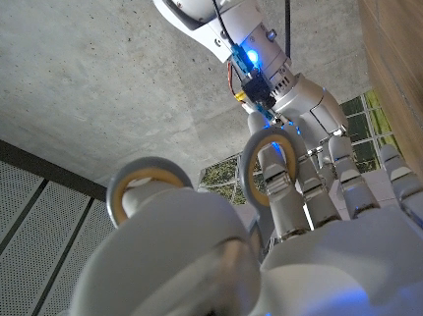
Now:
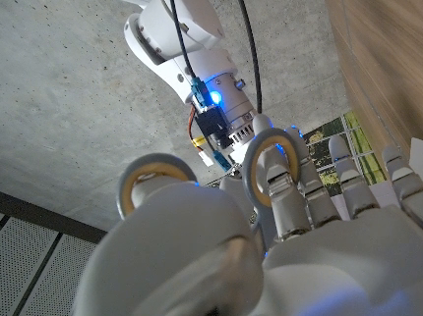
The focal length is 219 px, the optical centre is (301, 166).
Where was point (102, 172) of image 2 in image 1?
[128, 143]
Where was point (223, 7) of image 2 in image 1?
out of view
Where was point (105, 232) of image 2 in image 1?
hidden
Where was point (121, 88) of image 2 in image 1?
[144, 61]
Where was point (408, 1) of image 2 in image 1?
out of view
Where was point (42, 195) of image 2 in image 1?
[75, 162]
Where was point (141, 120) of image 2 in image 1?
[163, 93]
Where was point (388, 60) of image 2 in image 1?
[420, 33]
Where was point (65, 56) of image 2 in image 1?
[92, 27]
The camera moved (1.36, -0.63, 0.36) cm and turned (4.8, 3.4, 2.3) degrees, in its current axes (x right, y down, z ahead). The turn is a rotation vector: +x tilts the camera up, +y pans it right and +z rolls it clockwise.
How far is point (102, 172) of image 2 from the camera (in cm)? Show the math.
Same point in image 1: (128, 143)
Lens distortion: small
Corrected for the turn = (128, 143) rotated by (-4.8, -3.4, -2.3) degrees = (106, 168)
Disparity in x = 106 − 102 = 4 px, too small to triangulate
Estimated depth ≈ 98.5 cm
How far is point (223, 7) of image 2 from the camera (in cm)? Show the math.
Same point in image 1: out of view, so can't triangulate
Estimated depth ≈ 65.8 cm
